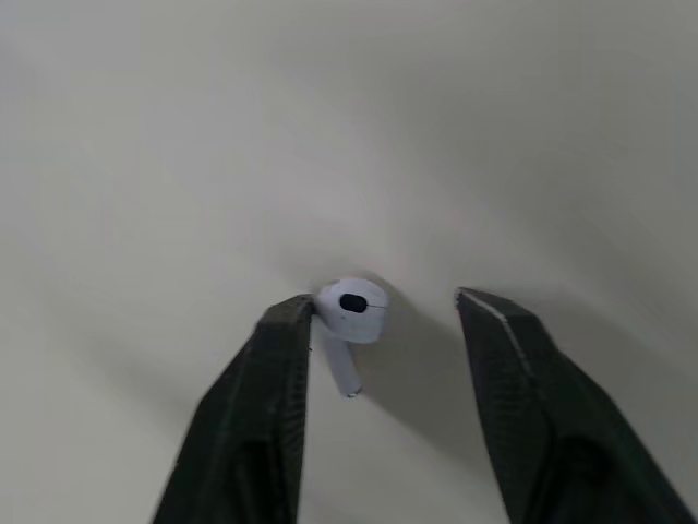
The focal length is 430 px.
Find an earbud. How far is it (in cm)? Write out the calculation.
Location: (351, 304)
Edges: (329, 368), (360, 278)
Size in the image = sqrt((360 - 329)^2 + (368 - 278)^2) = 95 px
True size ≈ 2.6 cm
Distance = focal length * true size / size in the image = 430 * 2.6 / 95 = 11.8 cm
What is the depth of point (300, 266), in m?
0.11
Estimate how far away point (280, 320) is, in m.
0.08
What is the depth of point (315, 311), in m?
0.11
